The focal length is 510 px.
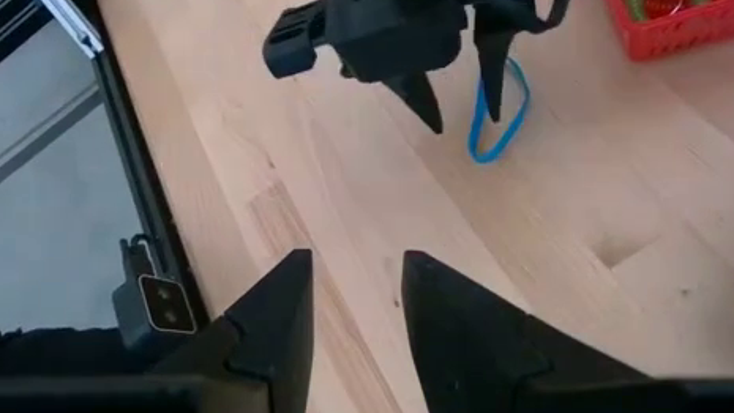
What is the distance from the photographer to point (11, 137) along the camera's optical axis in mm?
1845

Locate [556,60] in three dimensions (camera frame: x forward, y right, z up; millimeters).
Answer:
(344, 123, 96)

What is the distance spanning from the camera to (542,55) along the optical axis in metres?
0.348

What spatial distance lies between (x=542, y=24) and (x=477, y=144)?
10.0 centimetres

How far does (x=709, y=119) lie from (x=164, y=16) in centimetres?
46.0

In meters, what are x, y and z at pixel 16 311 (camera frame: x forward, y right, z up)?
(1.540, -1.118, -0.337)

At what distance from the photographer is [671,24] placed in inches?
11.02

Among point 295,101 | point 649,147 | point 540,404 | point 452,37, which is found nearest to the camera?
point 540,404

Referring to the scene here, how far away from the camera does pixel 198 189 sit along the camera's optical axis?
40.7cm

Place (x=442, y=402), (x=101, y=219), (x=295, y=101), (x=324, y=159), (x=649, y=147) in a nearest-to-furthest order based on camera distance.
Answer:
(x=442, y=402), (x=649, y=147), (x=324, y=159), (x=295, y=101), (x=101, y=219)

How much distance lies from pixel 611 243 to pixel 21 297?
1.792m

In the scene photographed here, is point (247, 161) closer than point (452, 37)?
No

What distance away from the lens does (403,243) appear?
0.338 meters

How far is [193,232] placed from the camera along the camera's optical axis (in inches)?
15.60

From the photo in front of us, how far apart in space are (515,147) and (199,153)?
0.250 meters

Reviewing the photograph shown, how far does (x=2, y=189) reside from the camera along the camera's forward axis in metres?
1.761

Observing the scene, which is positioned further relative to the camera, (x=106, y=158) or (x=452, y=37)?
(x=106, y=158)

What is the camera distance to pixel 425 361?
95mm

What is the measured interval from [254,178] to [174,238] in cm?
8.3

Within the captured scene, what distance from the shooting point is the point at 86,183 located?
1.616 metres

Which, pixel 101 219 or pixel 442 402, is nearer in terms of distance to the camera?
pixel 442 402

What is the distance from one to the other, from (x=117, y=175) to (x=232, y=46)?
132.6 centimetres

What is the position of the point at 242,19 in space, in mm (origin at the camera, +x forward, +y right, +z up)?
(453, -114, 171)
